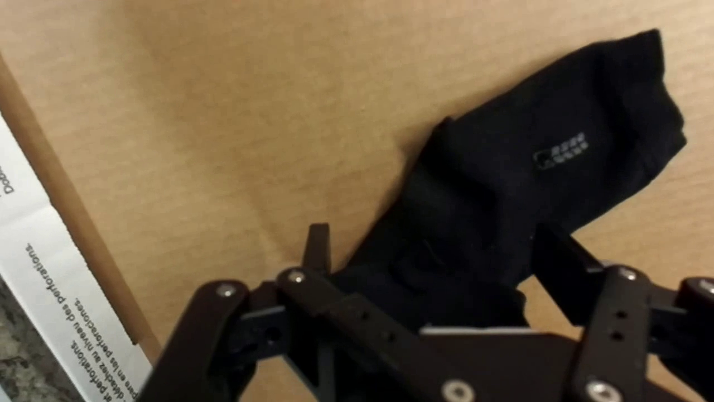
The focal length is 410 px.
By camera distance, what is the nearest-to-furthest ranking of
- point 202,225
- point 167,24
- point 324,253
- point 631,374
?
point 631,374 → point 324,253 → point 167,24 → point 202,225

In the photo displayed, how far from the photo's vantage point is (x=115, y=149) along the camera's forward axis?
0.18 metres

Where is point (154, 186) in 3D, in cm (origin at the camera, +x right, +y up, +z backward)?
(-9.3, 0.7, -18.5)

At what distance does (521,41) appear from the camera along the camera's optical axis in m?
0.17

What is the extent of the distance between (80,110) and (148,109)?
0.03m

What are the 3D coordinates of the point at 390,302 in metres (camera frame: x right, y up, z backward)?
(0.014, -0.044, -0.179)

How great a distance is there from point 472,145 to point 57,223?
18.5 centimetres

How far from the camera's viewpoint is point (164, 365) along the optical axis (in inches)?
3.30

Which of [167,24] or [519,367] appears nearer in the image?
[519,367]

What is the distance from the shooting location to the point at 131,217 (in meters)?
0.19

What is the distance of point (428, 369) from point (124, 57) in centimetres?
16.9

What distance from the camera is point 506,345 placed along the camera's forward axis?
0.09 m

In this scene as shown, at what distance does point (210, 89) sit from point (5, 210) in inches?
3.75

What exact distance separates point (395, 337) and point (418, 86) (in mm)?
119

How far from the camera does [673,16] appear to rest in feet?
0.55

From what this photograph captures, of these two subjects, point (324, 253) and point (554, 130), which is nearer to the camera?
point (324, 253)

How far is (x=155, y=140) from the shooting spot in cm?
17.9

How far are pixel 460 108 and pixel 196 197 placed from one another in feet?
0.41

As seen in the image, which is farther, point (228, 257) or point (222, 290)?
point (228, 257)

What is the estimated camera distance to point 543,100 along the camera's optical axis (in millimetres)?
169

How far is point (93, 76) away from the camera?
0.556 feet

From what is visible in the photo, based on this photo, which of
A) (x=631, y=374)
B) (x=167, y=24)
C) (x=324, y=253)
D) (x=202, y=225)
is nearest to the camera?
(x=631, y=374)

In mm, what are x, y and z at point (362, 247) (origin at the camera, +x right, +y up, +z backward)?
(1, -22, -193)
